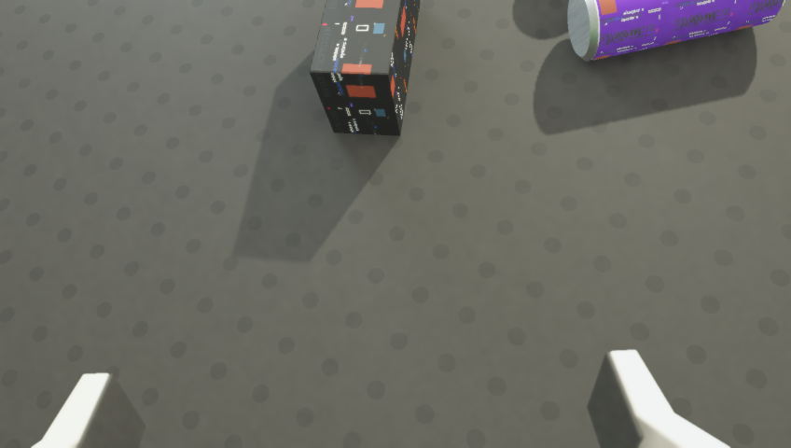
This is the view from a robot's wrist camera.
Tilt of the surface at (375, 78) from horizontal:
89°
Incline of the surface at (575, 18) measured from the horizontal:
90°
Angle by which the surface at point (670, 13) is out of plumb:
37°
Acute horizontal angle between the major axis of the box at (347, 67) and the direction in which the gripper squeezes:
80°
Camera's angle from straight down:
24°
